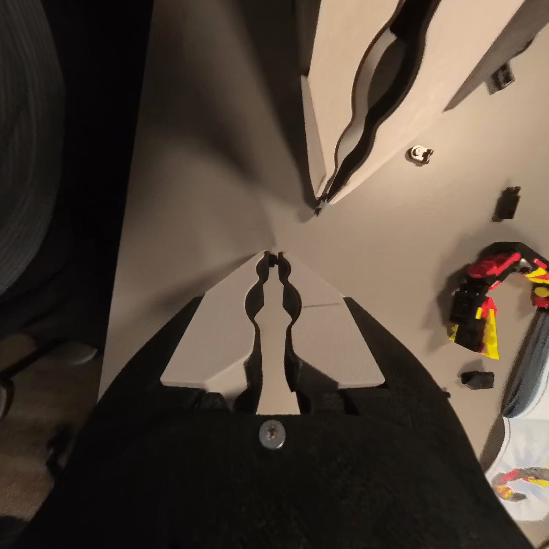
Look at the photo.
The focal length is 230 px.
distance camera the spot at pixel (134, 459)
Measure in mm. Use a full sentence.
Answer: The camera sees the spot at pixel (134, 459) at a depth of 47mm.
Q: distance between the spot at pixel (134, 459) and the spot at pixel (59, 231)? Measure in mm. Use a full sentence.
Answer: The actual distance between the spot at pixel (134, 459) and the spot at pixel (59, 231) is close to 223mm.
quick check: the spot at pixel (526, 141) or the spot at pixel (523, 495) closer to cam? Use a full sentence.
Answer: Of the spot at pixel (526, 141) and the spot at pixel (523, 495), the one in front from the camera's view is the spot at pixel (526, 141).
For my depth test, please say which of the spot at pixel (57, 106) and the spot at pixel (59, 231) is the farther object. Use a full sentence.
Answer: Of the spot at pixel (57, 106) and the spot at pixel (59, 231), the one farther from the camera is the spot at pixel (59, 231).
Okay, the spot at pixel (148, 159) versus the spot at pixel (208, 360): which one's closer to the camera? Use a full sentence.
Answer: In the comparison between the spot at pixel (148, 159) and the spot at pixel (208, 360), the closer to the camera is the spot at pixel (208, 360).
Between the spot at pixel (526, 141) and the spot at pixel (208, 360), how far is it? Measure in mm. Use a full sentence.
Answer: The Euclidean distance from the spot at pixel (208, 360) to the spot at pixel (526, 141) measures 240mm.
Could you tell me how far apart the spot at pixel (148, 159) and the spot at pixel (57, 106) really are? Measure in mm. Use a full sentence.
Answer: The segment joining the spot at pixel (148, 159) and the spot at pixel (57, 106) has a length of 93mm.
